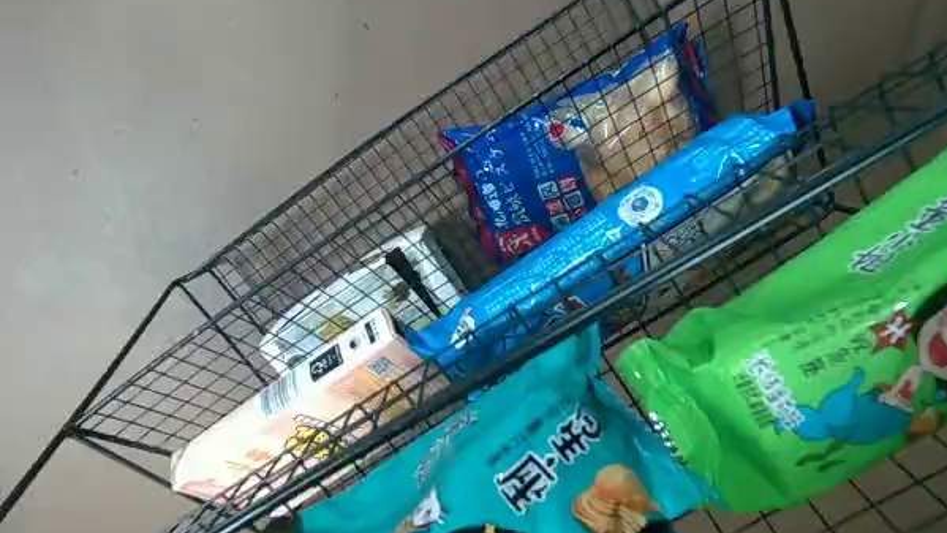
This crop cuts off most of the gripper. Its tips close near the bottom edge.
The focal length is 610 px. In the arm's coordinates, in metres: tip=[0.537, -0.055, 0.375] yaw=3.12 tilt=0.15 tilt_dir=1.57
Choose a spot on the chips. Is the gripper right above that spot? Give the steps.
Chips: at (473, 506)
Spot straight below the gripper: (474, 525)
Error right in the image ≈ 0.001 m
Error up in the image ≈ 0.016 m
Image right, in the arm's axes = (cos(yaw), sin(yaw)) = (cos(3.12), sin(3.12)) = (-1.000, 0.022)
Image up, in the arm's axes = (-sin(yaw), cos(yaw)) = (-0.022, -1.000)
Move = error right × image right + error up × image up = 0.001 × (-1.000, 0.022) + 0.016 × (-0.022, -1.000) = (-0.001, -0.016) m
New position = tip + move = (0.537, -0.055) + (-0.001, -0.016) = (0.536, -0.071) m
Distance to move = √((-0.001)² + (-0.016)²) = 0.016 m
Lined up (within 0.02 m)? 0.016 < 0.02, so yes
